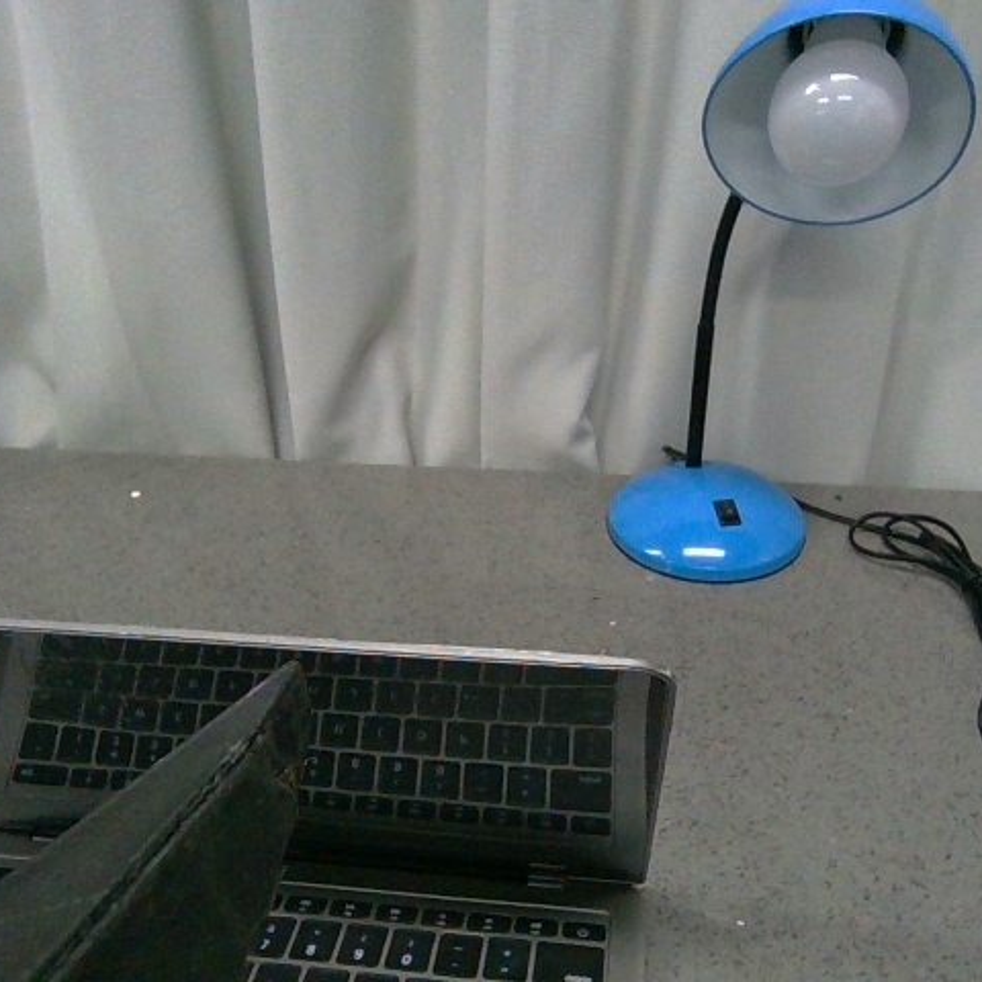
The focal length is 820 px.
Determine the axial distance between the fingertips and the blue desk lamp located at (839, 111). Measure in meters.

around 0.312 meters

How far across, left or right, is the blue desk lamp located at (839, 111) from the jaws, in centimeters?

11.1 centimeters to the right

